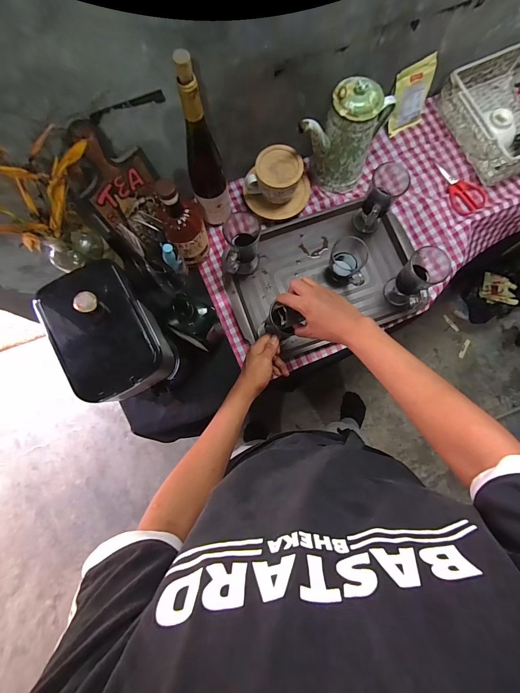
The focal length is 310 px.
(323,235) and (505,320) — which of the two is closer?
(323,235)

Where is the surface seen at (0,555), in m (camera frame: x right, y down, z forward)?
(-0.969, 0.780, 1.170)

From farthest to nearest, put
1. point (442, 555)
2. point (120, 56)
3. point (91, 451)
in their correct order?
point (91, 451) → point (120, 56) → point (442, 555)

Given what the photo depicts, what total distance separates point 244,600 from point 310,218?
0.736 metres

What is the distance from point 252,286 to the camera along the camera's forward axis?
0.724 metres

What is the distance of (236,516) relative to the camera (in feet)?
0.965

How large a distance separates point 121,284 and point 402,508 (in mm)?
447

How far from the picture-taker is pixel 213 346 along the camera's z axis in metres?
0.698

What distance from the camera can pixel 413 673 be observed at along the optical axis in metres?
0.156

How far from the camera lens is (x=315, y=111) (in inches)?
25.06

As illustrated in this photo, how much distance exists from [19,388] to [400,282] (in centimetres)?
153.5

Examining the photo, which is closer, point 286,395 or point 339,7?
point 339,7

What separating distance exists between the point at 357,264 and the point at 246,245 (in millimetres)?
250

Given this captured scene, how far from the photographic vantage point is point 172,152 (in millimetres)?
627

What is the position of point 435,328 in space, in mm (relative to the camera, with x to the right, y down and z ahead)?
(772, -80, 1376)

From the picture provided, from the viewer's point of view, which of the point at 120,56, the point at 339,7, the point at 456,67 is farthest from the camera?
the point at 456,67

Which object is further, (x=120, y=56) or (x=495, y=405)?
(x=495, y=405)

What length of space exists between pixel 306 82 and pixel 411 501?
2.305 feet

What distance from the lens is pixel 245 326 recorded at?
0.694 meters

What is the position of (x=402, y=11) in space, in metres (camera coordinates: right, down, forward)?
(0.244, -0.573, 0.534)

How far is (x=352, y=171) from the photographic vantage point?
698 millimetres

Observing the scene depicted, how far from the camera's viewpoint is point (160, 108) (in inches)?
21.18

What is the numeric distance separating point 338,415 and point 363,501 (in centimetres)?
107.9
